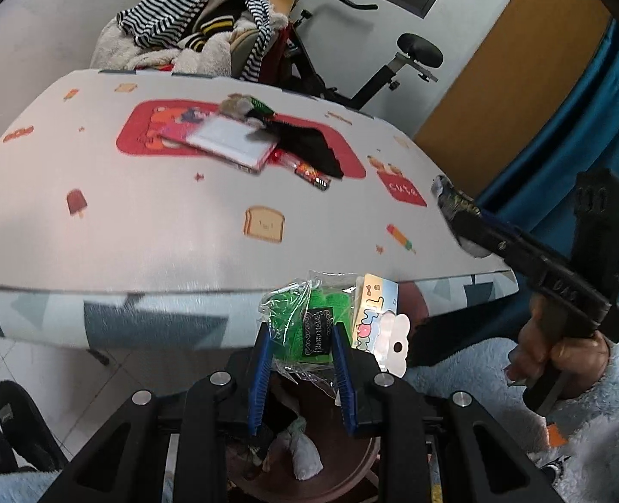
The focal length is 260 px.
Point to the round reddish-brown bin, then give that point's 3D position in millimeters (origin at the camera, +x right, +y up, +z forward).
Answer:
[346, 481], at (56, -323, 265)

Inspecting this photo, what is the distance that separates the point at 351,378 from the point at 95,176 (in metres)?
0.306

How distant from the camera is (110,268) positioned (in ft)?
0.560

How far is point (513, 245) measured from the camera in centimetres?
13.2

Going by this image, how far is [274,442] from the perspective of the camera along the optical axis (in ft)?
1.337

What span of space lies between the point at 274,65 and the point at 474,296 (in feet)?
3.404

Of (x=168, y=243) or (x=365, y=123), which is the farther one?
(x=365, y=123)

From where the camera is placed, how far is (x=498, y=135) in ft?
1.989

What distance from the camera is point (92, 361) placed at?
1.484ft

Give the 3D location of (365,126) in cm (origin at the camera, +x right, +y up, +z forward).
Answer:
(13.8, 30.7, 59.0)

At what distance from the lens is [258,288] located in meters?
0.220

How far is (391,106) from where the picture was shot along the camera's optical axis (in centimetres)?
119.5

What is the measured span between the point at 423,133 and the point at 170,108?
0.730 meters

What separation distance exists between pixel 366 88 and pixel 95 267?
1160 millimetres

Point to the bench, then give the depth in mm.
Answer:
[174, 233], 216 mm

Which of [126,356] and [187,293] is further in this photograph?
[126,356]

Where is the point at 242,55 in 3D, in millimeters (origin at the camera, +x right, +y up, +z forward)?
(-186, 571, 591)

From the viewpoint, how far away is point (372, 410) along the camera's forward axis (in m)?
0.066
